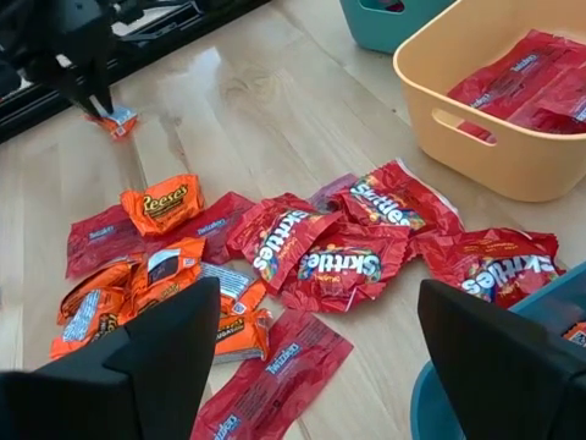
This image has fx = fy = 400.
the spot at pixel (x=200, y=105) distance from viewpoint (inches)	17.7
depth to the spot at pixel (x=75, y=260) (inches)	13.8
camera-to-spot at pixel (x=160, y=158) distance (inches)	16.3
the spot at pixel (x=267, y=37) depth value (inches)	19.5
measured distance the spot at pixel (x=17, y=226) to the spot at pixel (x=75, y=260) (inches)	4.6
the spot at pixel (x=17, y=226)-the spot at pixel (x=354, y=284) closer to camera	spot at pixel (x=354, y=284)
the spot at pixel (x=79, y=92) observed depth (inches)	15.9
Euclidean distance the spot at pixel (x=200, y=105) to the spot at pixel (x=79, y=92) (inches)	4.9
